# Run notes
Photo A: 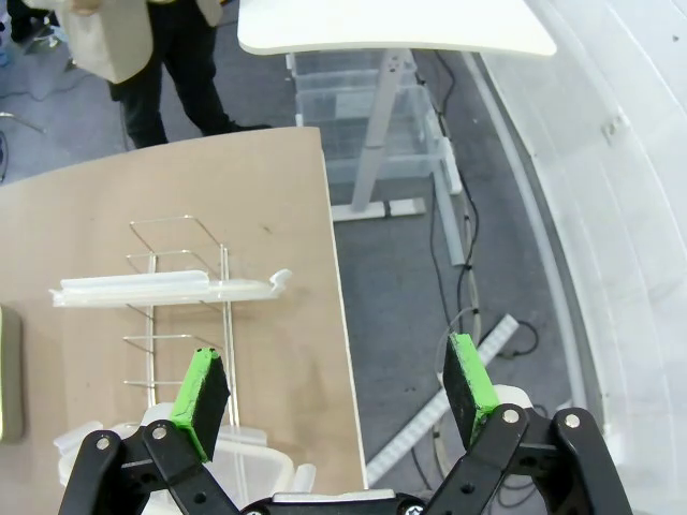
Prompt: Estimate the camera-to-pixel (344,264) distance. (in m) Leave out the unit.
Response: 1.39

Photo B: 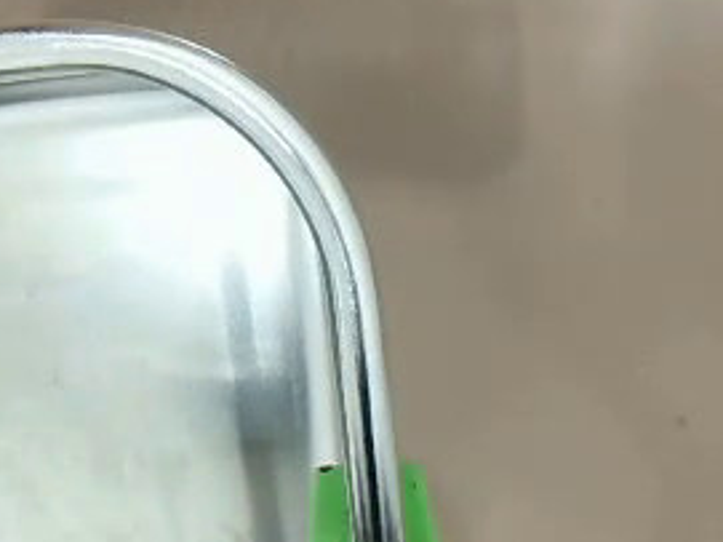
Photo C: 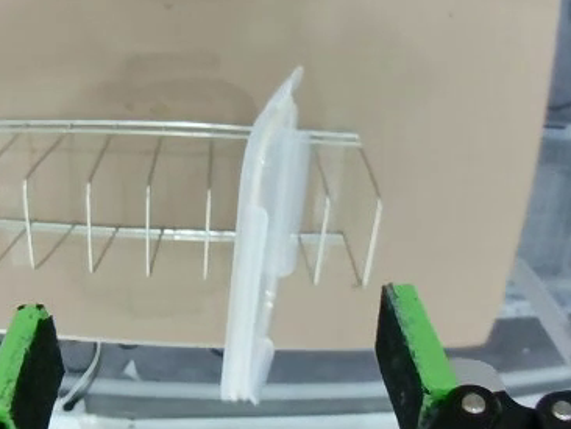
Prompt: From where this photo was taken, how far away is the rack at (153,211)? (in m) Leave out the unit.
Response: 0.45

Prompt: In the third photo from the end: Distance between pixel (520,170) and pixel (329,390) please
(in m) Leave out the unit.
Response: 1.53

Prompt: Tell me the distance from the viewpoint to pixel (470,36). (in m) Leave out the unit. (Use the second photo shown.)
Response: 0.26

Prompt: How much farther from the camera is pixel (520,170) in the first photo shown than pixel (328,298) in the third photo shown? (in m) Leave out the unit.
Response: 1.07

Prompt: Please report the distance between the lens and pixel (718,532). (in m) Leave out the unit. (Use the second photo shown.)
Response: 0.29

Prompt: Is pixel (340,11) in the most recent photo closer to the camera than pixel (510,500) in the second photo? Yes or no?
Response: No

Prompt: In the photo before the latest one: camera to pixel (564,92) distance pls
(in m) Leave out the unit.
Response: 0.26

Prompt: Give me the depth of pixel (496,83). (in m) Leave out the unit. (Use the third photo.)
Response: 0.42

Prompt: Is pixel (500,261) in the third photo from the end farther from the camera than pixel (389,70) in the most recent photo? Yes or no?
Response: Yes

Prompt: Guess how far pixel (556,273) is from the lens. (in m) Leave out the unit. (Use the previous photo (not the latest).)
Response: 0.28

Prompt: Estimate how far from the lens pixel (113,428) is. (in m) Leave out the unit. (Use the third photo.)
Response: 1.61

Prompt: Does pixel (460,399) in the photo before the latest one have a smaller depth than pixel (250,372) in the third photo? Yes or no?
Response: Yes

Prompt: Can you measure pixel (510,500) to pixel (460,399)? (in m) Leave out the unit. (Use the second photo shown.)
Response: 0.04

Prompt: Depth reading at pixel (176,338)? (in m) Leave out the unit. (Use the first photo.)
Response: 0.39

